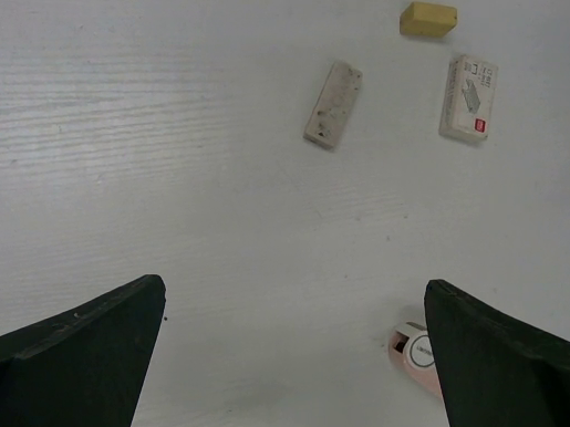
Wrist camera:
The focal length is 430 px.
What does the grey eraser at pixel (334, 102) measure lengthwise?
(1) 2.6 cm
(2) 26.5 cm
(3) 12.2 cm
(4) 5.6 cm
(4)
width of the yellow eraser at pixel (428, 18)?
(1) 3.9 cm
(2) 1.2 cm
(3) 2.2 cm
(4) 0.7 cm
(3)
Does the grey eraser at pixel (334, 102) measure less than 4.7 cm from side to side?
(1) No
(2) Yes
(2)
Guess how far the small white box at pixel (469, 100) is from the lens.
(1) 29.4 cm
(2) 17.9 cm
(1)
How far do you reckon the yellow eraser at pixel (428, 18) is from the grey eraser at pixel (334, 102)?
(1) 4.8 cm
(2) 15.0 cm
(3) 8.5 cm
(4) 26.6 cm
(3)
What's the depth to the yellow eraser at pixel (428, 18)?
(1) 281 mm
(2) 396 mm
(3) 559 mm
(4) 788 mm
(1)
